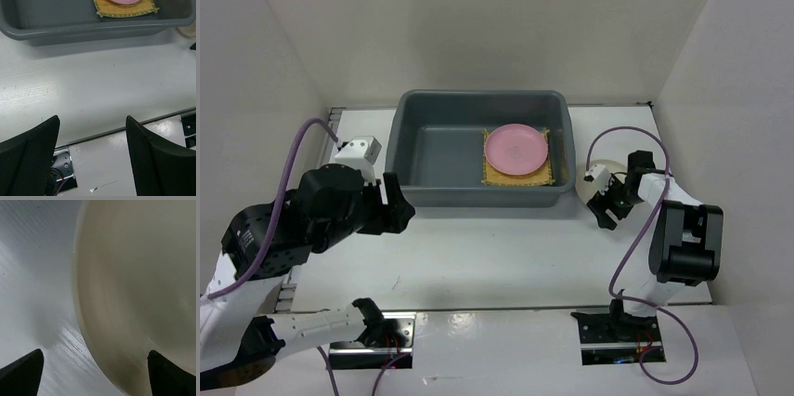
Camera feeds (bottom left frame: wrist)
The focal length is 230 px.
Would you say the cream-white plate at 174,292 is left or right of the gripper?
Right for the cream-white plate at 174,292.
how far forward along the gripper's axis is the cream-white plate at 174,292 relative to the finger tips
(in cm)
The cream-white plate at 174,292: 2.4 cm.
